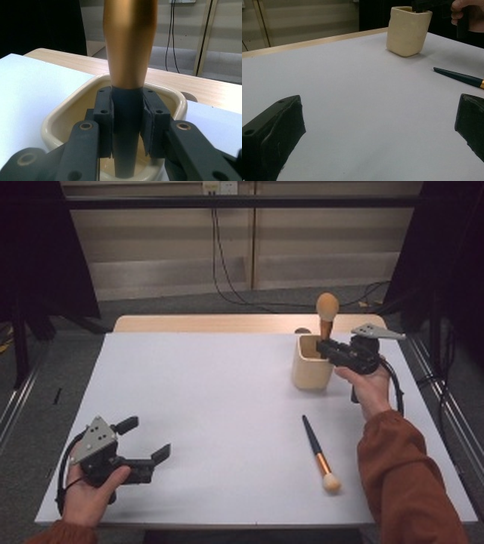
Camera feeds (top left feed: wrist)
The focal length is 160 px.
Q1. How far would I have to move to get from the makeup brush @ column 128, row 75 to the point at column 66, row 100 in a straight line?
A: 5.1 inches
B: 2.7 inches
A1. B

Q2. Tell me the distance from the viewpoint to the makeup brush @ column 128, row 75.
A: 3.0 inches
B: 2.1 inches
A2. A

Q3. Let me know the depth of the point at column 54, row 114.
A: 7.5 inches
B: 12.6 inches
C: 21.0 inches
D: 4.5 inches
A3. D

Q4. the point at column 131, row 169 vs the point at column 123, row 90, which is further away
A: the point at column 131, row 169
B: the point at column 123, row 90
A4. A

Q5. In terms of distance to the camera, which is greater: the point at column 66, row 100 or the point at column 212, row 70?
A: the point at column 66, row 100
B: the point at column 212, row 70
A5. B

